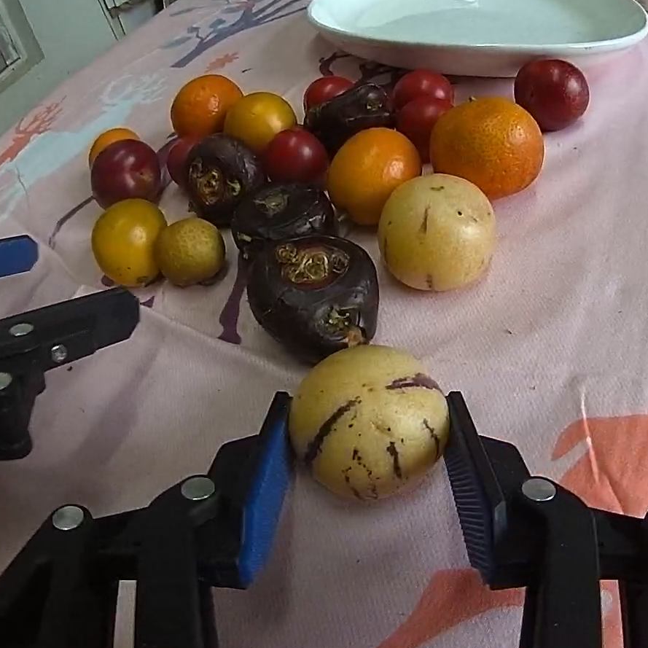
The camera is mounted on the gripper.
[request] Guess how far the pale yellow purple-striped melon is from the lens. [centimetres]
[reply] 9.6 cm
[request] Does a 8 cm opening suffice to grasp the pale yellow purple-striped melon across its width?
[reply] Yes
